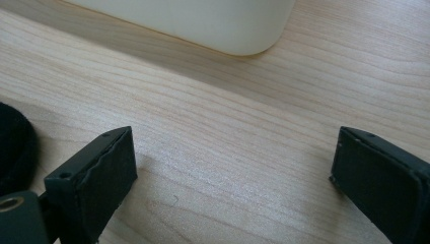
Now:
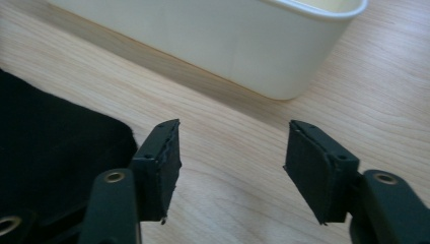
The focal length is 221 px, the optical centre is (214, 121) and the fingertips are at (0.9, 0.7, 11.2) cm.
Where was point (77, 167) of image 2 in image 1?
out of view
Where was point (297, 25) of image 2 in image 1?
out of view
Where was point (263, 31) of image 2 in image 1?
out of view
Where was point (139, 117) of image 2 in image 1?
[52, 98]
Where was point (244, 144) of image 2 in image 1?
[194, 122]
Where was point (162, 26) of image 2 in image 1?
out of view
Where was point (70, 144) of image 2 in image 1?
out of view
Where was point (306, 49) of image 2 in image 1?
out of view
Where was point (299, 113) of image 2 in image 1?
[274, 71]
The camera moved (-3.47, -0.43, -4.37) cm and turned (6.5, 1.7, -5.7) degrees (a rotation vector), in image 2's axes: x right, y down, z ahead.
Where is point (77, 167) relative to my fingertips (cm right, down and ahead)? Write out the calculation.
Match in image 1: out of view, so can't triangulate
Depth by eye: about 13.4 cm
Right of the camera = (x - centre x) * depth / focal length = (77 - 214) * 13.4 / 221 = -8.3 cm
Down from the camera = (y - centre y) * depth / focal length = (167 - 121) * 13.4 / 221 = 2.8 cm
From the fingertips = (right, down, depth) - fingertips = (-8.3, 2.8, 13.4) - (0.9, 0.7, 11.2) = (-9.2, 2.1, 2.2) cm
Between the fingers? no
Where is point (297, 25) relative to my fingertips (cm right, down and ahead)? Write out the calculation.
Match in image 1: out of view, so can't triangulate
Depth by eye: about 12.3 cm
Right of the camera = (x - centre x) * depth / focal length = (297 - 214) * 12.3 / 221 = 4.6 cm
Down from the camera = (y - centre y) * depth / focal length = (25 - 121) * 12.3 / 221 = -5.3 cm
From the fingertips = (right, down, depth) - fingertips = (4.6, -5.3, 12.3) - (0.9, 0.7, 11.2) = (3.7, -6.0, 1.1) cm
Between the fingers? no
